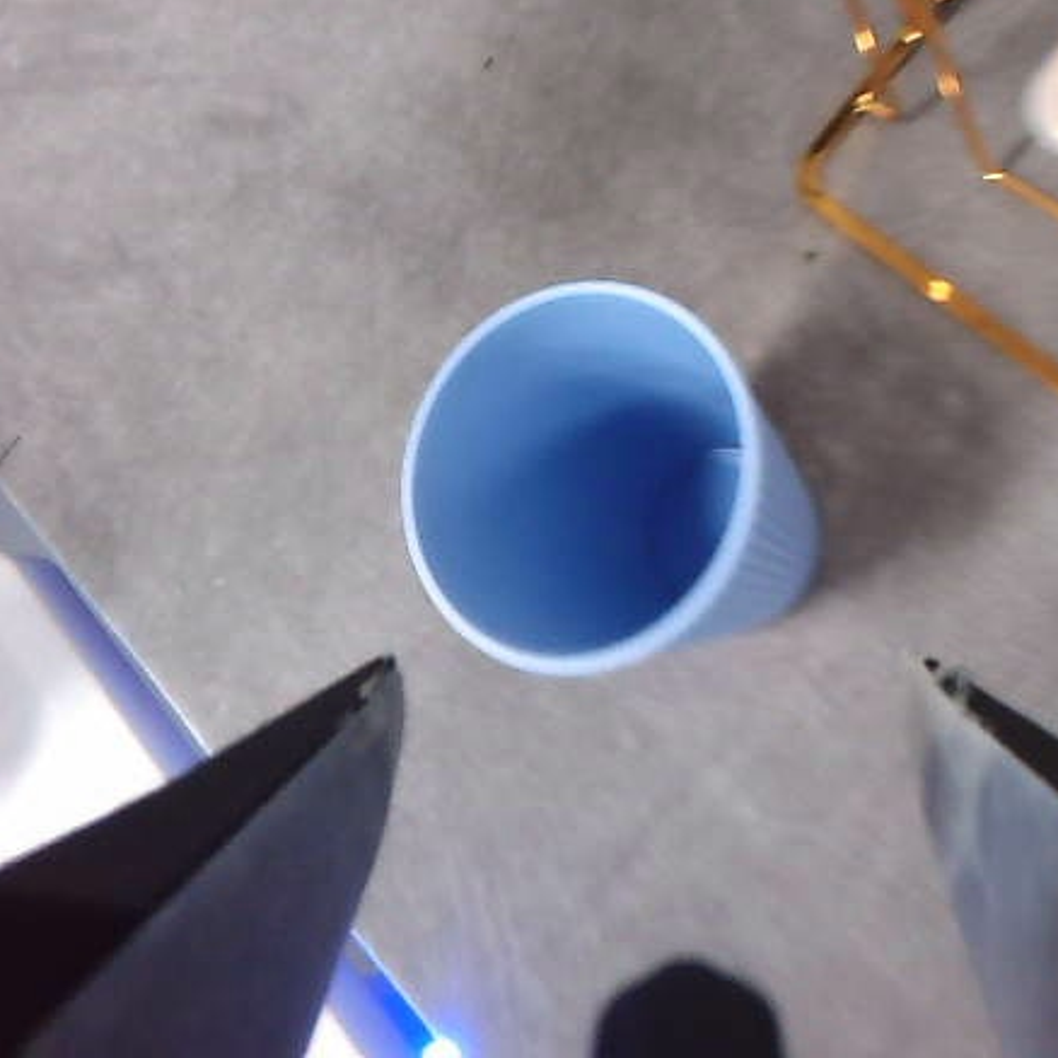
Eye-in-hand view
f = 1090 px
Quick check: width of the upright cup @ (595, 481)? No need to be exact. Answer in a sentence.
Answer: It's about 8 cm across.
